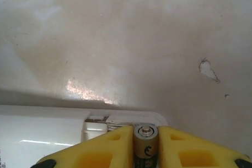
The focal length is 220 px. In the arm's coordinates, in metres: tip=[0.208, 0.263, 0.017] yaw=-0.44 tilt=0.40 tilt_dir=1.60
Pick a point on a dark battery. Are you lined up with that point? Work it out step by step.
Dark battery: pixel (145, 148)
Going straight down, the gripper lands at: (145, 137)
Error right in the image ≈ 0.002 m
Error up in the image ≈ 0.000 m
Image right, in the arm's axes = (cos(yaw), sin(yaw)) = (cos(-0.44), sin(-0.44)) = (0.905, -0.426)
Image up, in the arm's axes = (-sin(yaw), cos(yaw)) = (0.426, 0.905)
Move = error right × image right + error up × image up = 0.002 × (0.905, -0.426) + 0.000 × (0.426, 0.905) = (0.002, -0.001) m
Target = tip + move = (0.208, 0.263) + (0.002, -0.001) = (0.210, 0.262) m
Distance to move = √(0.002² + (-0.001)²) = 0.002 m
Lined up (within 0.02 m)? 0.002 < 0.02, so yes
